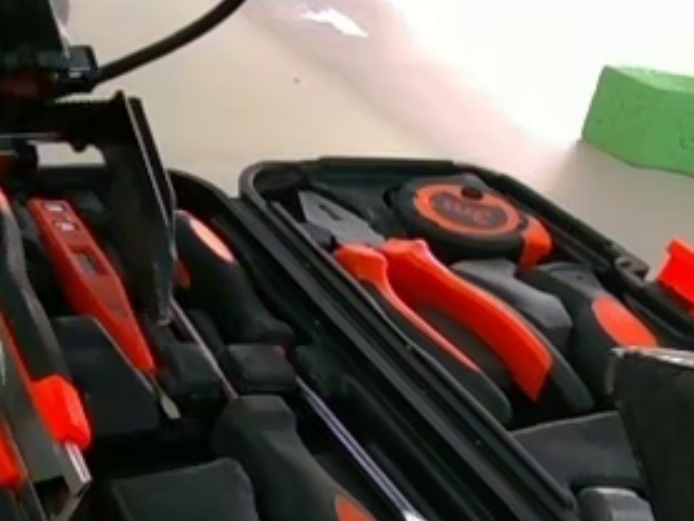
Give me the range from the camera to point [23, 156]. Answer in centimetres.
28.9

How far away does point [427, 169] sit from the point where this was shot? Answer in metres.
0.469

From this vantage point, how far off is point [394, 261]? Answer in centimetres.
37.4

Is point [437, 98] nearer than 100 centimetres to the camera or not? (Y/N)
Y

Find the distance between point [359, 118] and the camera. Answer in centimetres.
66.1

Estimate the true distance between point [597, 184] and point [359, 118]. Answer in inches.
6.2

